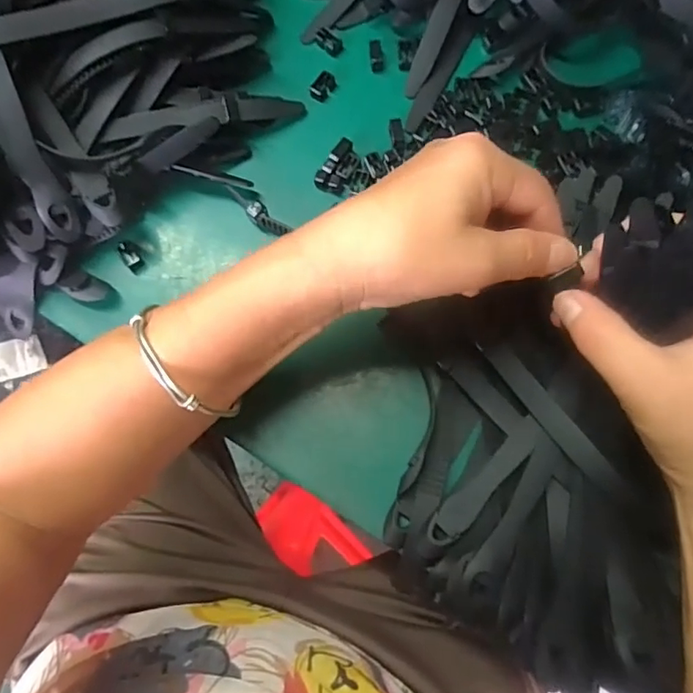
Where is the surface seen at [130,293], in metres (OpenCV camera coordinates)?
(-0.125, -0.031, 0.314)

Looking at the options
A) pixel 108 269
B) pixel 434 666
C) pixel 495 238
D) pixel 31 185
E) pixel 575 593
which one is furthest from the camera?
pixel 434 666

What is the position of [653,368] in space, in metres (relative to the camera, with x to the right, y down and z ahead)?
(0.124, 0.009, 0.217)

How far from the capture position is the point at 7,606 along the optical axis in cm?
21.3

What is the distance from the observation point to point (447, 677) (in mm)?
402

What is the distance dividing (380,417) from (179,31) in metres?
0.239

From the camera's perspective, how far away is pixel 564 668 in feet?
0.771

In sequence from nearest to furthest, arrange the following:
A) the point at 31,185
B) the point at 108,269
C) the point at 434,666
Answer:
the point at 31,185, the point at 108,269, the point at 434,666

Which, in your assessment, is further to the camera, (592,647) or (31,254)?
(31,254)

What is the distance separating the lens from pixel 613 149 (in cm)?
31.5

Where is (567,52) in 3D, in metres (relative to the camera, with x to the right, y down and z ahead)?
(0.139, -0.185, 0.340)

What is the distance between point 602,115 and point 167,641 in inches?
16.91

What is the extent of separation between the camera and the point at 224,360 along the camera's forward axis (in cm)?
22.7

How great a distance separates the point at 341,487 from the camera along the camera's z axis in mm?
288

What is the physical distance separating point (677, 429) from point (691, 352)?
31 mm

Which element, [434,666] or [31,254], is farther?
[434,666]

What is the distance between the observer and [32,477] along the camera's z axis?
0.716 ft

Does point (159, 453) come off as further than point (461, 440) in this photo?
No

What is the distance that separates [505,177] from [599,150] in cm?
13.2

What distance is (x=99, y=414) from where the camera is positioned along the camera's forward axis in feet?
0.735

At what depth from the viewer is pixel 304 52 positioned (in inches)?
13.59

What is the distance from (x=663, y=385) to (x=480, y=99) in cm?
20.6

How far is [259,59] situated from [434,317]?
0.200 meters
